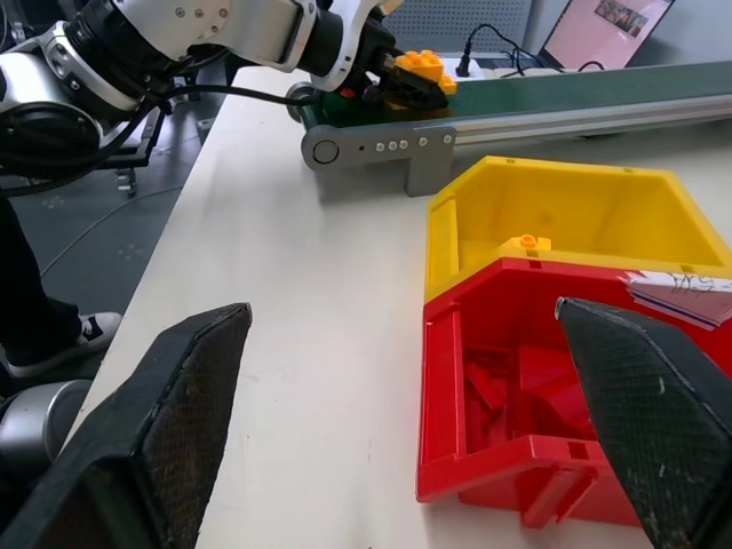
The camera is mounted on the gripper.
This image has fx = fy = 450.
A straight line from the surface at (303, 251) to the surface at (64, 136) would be 18 cm long.
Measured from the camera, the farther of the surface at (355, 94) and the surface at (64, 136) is the surface at (355, 94).
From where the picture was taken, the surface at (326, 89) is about 36 cm away.
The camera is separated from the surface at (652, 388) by 7 cm.
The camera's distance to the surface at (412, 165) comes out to 40 cm.
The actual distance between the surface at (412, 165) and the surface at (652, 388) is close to 35 cm.
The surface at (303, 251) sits 36 cm from the camera.
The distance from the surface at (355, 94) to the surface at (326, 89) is 4 cm.
